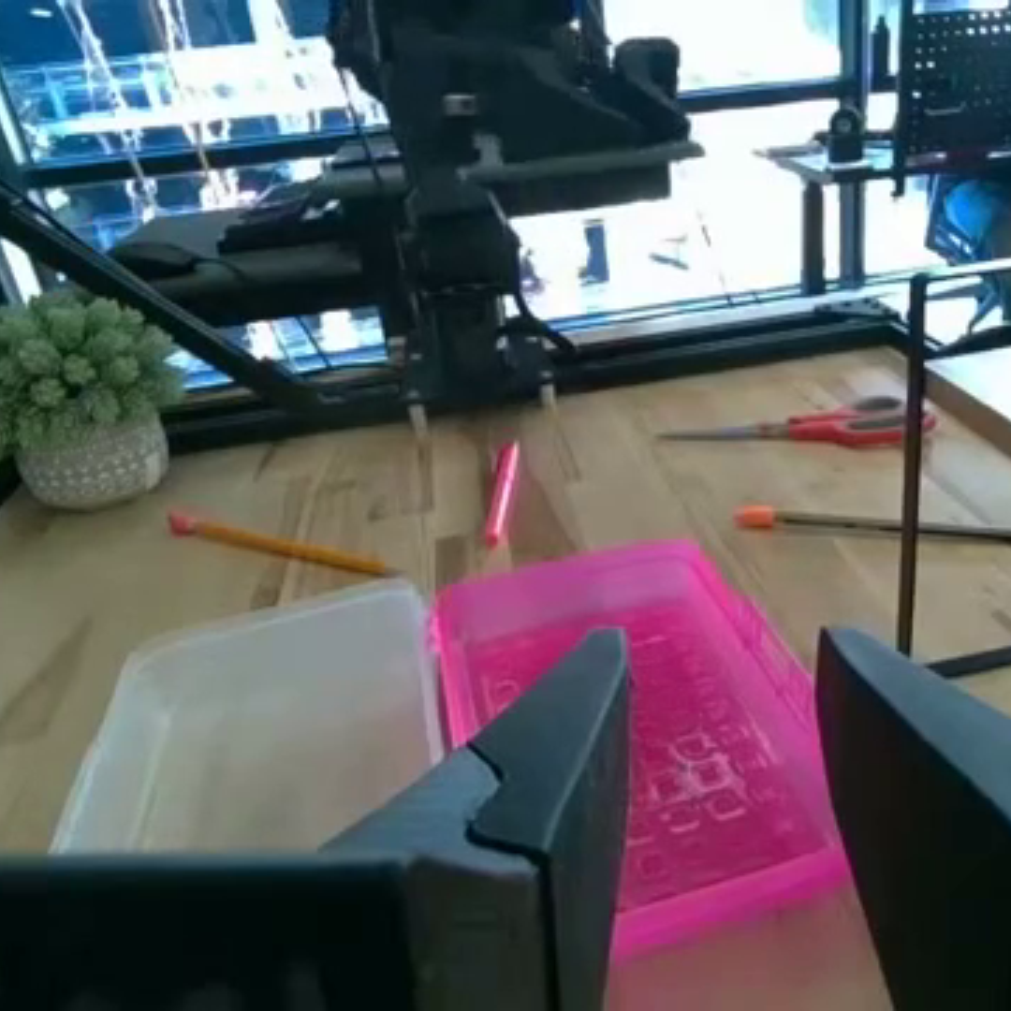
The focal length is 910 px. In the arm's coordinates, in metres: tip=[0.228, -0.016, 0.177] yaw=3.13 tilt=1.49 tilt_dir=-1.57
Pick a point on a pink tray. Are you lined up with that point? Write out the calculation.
Pink tray: pixel (734, 852)
Where the gripper would land if lowered vertically: below the picture
Gap right in the picture ~ 0.006 m
Gap up in the picture ~ 0.150 m
Picture right, in the arm's axes = (cos(yaw), sin(yaw)) = (cos(3.13), sin(3.13)) = (-1.000, 0.012)
Picture up, in the arm's axes = (-sin(yaw), cos(yaw)) = (-0.012, -1.000)
Move = gap right * picture right + gap up * picture up = 0.006 * (-1.000, 0.012) + 0.150 * (-0.012, -1.000) = (-0.008, -0.150) m
New position = tip + move = (0.228, -0.016) + (-0.008, -0.150) = (0.220, -0.166) m
Length of the move = sqrt((-0.008)**2 + (-0.150)**2) = 0.150 m
Lined up (within 0.02 m)? 0.150 >= 0.02, so no
